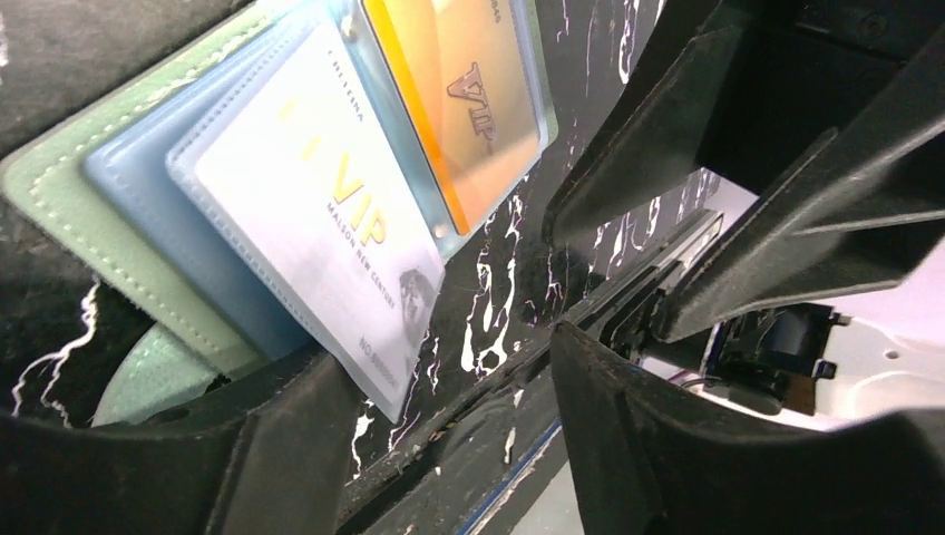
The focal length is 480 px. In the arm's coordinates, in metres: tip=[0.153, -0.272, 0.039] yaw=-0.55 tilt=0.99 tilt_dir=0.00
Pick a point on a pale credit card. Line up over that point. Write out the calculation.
Pale credit card: pixel (293, 181)
Spot straight below the gripper: (415, 312)
Gap right in the image ≈ -0.040 m
Gap up in the image ≈ 0.052 m
Image right, in the arm's axes = (cos(yaw), sin(yaw)) = (cos(-0.55), sin(-0.55)) = (0.853, -0.523)
Image up, in the arm's axes = (-sin(yaw), cos(yaw)) = (0.523, 0.853)
Move = gap right × image right + gap up × image up = -0.040 × (0.853, -0.523) + 0.052 × (0.523, 0.853) = (-0.007, 0.065) m
Target = tip + move = (0.153, -0.272) + (-0.007, 0.065) = (0.146, -0.207) m
Length of the move = √((-0.007)² + 0.065²) = 0.065 m
Lined up before moving (within 0.02 m)? 0.065 ≥ 0.02, so no
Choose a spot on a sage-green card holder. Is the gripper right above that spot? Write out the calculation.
Sage-green card holder: pixel (47, 188)
Spot straight below the gripper: (415, 312)
Gap right in the image ≈ -0.080 m
Gap up in the image ≈ 0.055 m
Image right, in the arm's axes = (cos(yaw), sin(yaw)) = (cos(-0.55), sin(-0.55)) = (0.853, -0.523)
Image up, in the arm's axes = (-sin(yaw), cos(yaw)) = (0.523, 0.853)
Move = gap right × image right + gap up × image up = -0.080 × (0.853, -0.523) + 0.055 × (0.523, 0.853) = (-0.039, 0.089) m
Target = tip + move = (0.153, -0.272) + (-0.039, 0.089) = (0.114, -0.183) m
Length of the move = √((-0.039)² + 0.089²) = 0.097 m
Lined up (within 0.02 m)? 0.097 ≥ 0.02, so no
